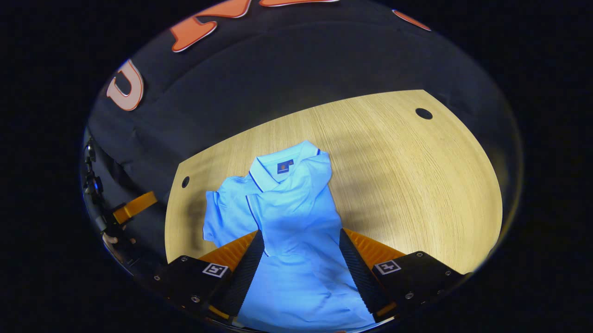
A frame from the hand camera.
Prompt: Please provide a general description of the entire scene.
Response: A light blue polo shirt lies on a light wood-grain table, with the two dark and orange jaws of a gripper reaching over it from the bottom of the view. Behind the table is a dark backdrop bearing parts of large orange lettering. The view is circular, as through a fisheye lens, and is surrounded by black.

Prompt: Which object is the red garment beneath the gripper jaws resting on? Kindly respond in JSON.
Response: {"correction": "The garment beneath the gripper jaws is light blue, not red.", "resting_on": "table"}

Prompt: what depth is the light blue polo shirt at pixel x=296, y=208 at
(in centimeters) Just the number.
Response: 26.1

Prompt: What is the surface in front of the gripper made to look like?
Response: Light wood grain

